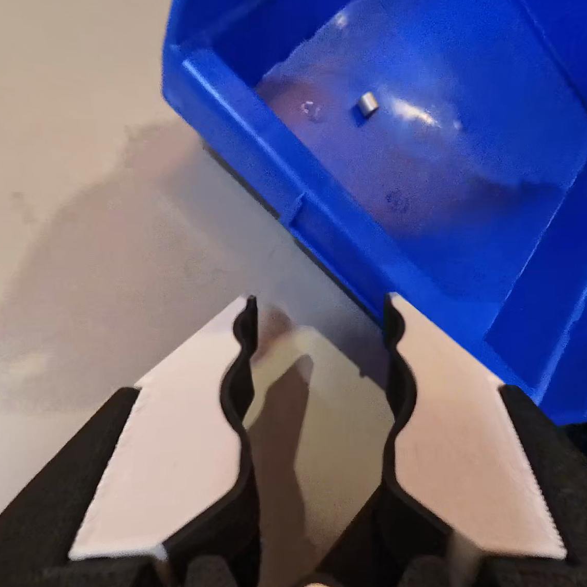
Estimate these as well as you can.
**Question:** I'm checking: the spot at pixel x=470, y=439 further than 40 millimeters from the camera?
(A) Yes
(B) No
**Answer:** (A)

**Question:** Distance from camera to the small grey metal cylinder @ x=367, y=103 minus distance to the spot at pixel x=334, y=385: what is it?
(A) 32 millimeters
(B) 16 millimeters
(C) 8 millimeters
**Answer:** (A)

**Question:** Compared with the spot at pixel x=21, y=316, is the spot at pixel x=321, y=362 closer to the camera?
(A) No
(B) Yes
**Answer:** (A)

**Question:** How far are the small grey metal cylinder @ x=367, y=103 and the spot at pixel x=321, y=362 from each other?
(A) 140 millimeters
(B) 291 millimeters
**Answer:** (A)

